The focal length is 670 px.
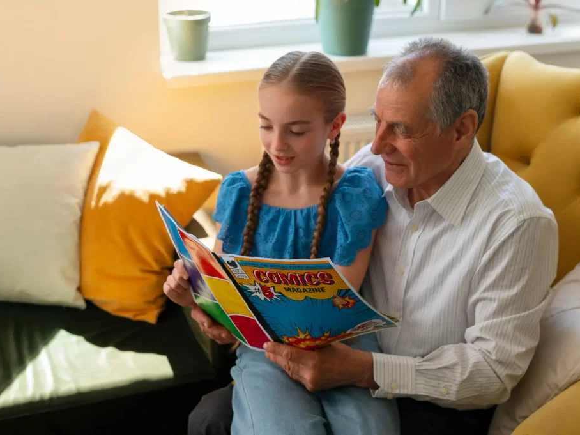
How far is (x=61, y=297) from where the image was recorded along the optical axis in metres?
1.86

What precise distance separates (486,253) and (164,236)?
92cm

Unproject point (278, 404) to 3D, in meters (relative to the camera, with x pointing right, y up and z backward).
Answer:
(-0.02, -0.36, -1.30)

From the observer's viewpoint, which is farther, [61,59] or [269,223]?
[61,59]

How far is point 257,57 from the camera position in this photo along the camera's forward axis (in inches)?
93.8

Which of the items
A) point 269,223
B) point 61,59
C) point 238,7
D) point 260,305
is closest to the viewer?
point 260,305

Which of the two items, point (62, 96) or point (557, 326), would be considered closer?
point (557, 326)

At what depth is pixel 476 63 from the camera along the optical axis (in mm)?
1312

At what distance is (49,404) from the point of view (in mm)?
1553

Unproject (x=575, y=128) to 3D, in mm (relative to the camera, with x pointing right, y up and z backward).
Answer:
(673, 211, -1577)

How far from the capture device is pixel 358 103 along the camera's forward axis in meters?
2.45

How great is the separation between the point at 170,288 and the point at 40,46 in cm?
104

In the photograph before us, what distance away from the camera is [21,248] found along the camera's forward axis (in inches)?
72.4

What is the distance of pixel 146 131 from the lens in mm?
2260

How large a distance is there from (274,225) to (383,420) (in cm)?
46

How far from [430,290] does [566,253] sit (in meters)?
0.42

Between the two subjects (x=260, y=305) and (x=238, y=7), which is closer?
(x=260, y=305)

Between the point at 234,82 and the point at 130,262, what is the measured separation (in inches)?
29.5

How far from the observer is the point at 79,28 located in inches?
82.0

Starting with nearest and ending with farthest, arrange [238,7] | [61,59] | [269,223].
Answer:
1. [269,223]
2. [61,59]
3. [238,7]

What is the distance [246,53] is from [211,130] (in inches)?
13.6

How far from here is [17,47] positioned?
2.05 meters

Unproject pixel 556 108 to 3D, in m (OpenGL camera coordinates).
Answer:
(0.65, 0.26, -1.62)
